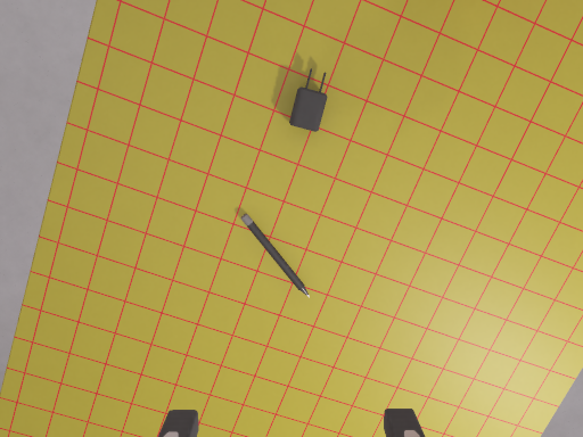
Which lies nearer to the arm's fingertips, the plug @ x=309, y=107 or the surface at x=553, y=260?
The plug @ x=309, y=107.
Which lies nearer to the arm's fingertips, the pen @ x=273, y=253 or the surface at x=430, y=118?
The pen @ x=273, y=253.
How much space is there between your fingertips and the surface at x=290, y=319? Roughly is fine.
Roughly 30 centimetres.
